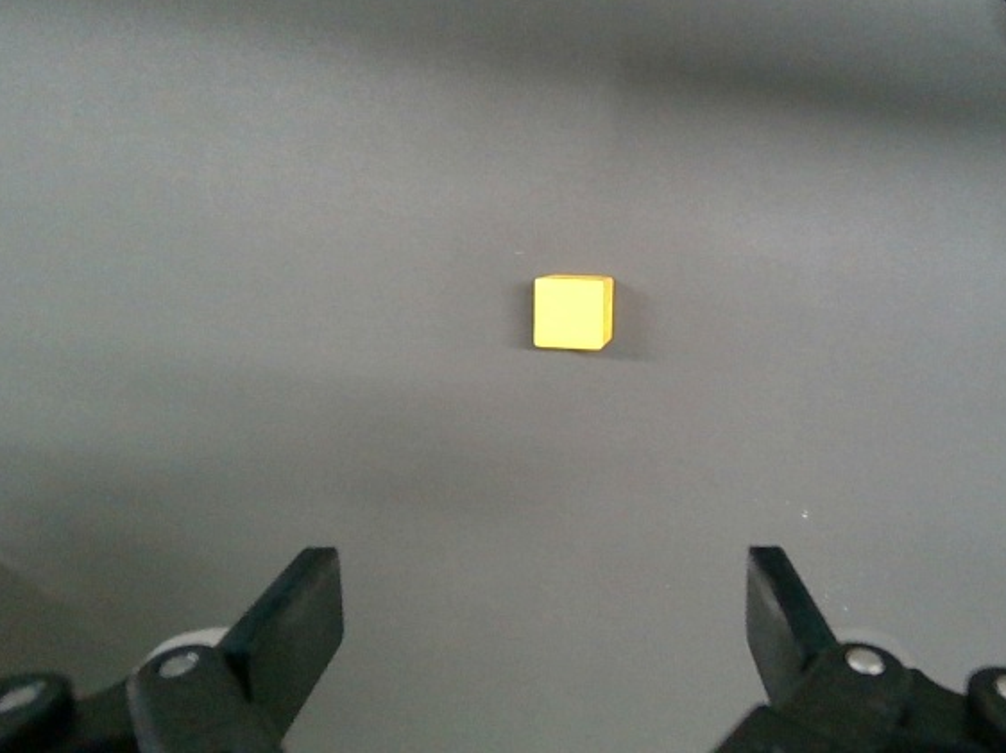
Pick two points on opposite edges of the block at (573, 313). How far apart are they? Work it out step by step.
Real span ≈ 5.3 cm
Endpoints: (573, 274), (573, 349)
Span in the image = 349 - 274 = 75 px
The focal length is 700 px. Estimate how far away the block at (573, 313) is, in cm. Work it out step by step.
Depth = focal length * real span / span in the image = 700 * 5.3 / 75 = 49.5 cm
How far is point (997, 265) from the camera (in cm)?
51.5
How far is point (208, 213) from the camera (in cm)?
55.2
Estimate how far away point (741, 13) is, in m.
0.506
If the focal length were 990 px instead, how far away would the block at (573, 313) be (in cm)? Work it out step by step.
Depth = focal length * real span / span in the image = 990 * 5.3 / 75 = 70.0 cm
